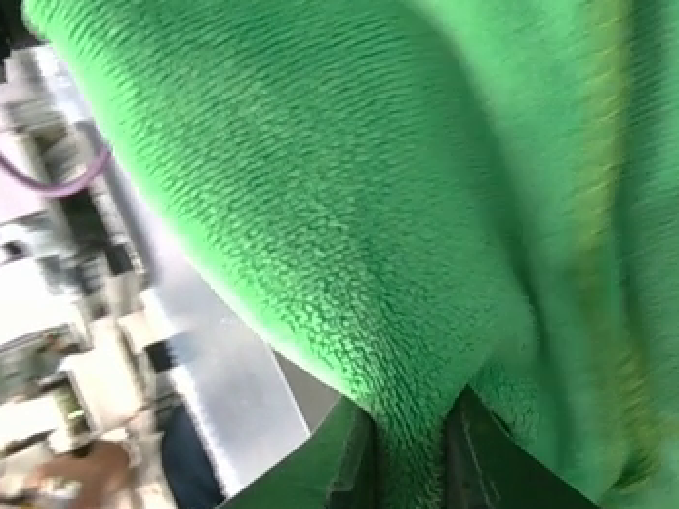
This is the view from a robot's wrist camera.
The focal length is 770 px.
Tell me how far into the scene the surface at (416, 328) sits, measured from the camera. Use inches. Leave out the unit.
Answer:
4.7
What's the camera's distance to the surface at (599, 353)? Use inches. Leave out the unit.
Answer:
5.3
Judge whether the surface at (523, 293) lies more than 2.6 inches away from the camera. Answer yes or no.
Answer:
yes
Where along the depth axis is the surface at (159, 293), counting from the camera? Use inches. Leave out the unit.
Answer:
27.5
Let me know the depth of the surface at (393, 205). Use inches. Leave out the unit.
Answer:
4.7
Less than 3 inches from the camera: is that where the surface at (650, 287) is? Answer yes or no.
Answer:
no
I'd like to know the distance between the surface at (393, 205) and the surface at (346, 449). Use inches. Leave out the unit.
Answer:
1.5
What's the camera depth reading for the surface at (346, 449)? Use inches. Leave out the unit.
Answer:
4.0
